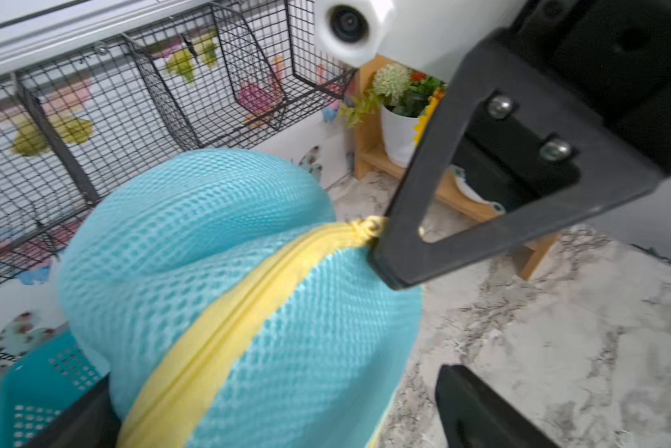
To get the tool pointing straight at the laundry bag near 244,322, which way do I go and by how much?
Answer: 0.4 inches to the left, 1.3 inches up
